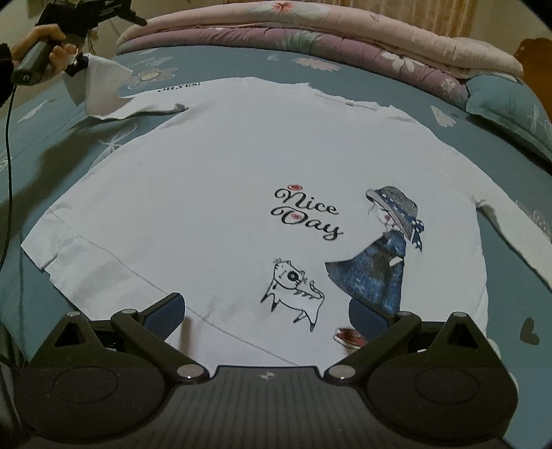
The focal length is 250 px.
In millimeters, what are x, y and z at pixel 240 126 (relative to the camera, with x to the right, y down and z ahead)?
(-34, -155, 335)

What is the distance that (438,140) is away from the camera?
14.23 inches

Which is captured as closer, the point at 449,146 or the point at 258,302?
the point at 258,302

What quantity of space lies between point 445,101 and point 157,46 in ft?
4.09

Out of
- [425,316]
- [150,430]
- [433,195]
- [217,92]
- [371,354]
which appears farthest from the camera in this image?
[217,92]

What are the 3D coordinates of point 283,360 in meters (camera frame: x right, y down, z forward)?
(0.011, 0.079, 0.152)

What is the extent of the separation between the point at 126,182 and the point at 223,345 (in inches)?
8.22

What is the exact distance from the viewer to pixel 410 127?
1.243 feet

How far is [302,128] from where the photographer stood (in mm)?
338

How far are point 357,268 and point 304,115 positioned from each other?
0.27 metres

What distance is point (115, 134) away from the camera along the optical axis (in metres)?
0.33

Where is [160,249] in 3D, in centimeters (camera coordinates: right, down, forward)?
(-8.7, 1.0, 20.1)

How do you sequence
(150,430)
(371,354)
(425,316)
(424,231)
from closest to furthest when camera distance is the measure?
(150,430) < (371,354) < (425,316) < (424,231)

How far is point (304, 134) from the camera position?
326mm

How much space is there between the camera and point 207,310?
6.76 inches

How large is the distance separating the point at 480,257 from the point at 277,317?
0.753 ft

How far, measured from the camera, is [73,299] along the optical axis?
16.4 cm

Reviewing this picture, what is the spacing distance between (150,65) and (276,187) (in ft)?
2.39

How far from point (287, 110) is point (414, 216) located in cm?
25.7

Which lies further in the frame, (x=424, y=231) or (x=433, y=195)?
(x=433, y=195)

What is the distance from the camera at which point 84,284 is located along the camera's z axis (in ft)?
0.57

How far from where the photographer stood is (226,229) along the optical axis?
218 millimetres

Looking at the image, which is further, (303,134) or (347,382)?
(303,134)
